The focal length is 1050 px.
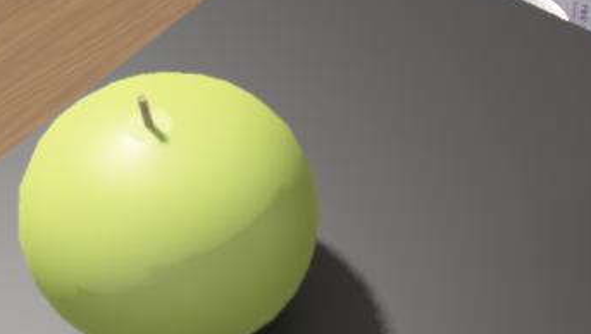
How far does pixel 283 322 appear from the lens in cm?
33.3

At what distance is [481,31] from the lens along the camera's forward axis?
0.413 meters

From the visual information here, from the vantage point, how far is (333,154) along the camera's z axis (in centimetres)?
37.7

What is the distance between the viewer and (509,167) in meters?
0.367
